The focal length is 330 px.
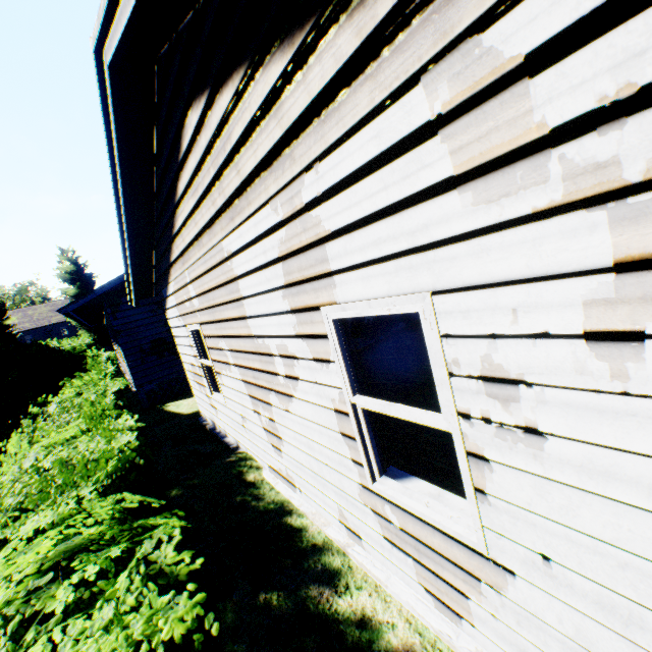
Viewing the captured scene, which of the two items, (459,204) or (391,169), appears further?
(391,169)

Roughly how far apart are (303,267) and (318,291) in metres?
0.25

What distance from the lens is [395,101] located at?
1528mm

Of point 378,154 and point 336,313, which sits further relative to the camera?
point 336,313

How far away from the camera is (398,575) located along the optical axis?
2.85 m

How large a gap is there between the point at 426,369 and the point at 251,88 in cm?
685

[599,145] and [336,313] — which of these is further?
[336,313]

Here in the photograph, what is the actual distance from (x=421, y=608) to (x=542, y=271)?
278 centimetres

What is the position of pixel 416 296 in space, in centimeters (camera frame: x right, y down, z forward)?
(49, -16, 176)

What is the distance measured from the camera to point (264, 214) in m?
2.83

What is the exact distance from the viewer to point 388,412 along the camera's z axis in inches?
92.0

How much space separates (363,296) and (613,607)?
188 centimetres

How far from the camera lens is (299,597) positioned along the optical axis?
9.60 feet

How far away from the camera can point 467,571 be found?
212cm

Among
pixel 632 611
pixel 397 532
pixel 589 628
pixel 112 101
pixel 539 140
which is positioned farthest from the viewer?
pixel 112 101

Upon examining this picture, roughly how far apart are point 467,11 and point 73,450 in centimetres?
429

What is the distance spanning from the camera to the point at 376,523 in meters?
2.89

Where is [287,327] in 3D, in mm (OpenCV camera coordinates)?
(-366, 15, 3119)

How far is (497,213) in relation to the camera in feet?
4.33

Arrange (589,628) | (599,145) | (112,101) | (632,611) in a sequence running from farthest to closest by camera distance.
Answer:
(112,101)
(589,628)
(632,611)
(599,145)

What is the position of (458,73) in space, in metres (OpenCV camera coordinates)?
(0.52, -0.99, 1.28)

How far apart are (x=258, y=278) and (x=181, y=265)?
2.97 m

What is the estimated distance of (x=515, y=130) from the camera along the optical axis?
1.19m
